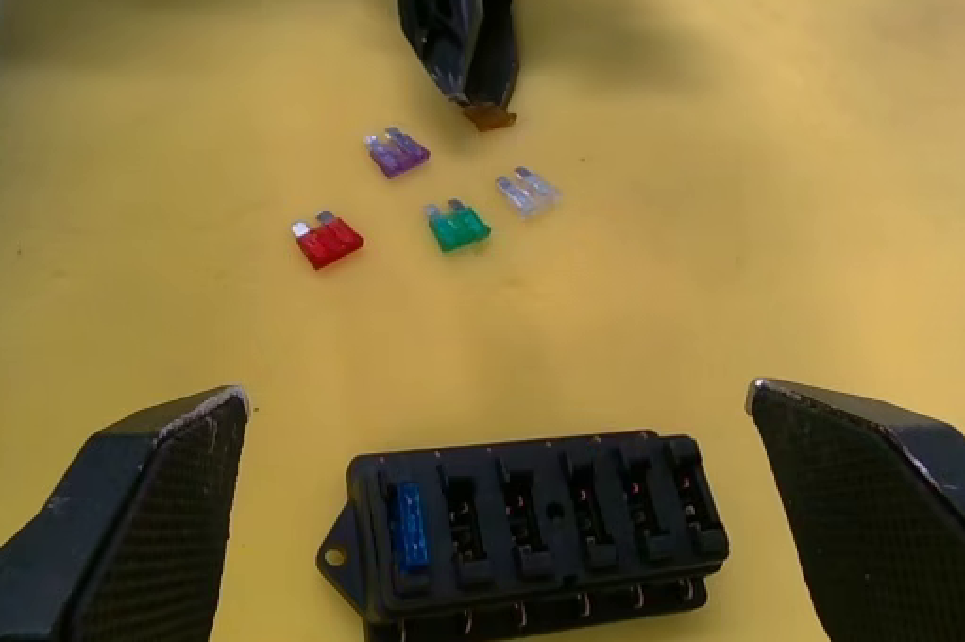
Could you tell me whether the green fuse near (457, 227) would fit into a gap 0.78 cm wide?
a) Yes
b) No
b
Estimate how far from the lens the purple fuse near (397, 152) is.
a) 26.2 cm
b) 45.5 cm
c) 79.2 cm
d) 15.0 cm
a
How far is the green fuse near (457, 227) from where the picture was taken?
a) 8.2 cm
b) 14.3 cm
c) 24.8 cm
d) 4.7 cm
c
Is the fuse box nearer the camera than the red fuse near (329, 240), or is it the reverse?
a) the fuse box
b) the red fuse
a
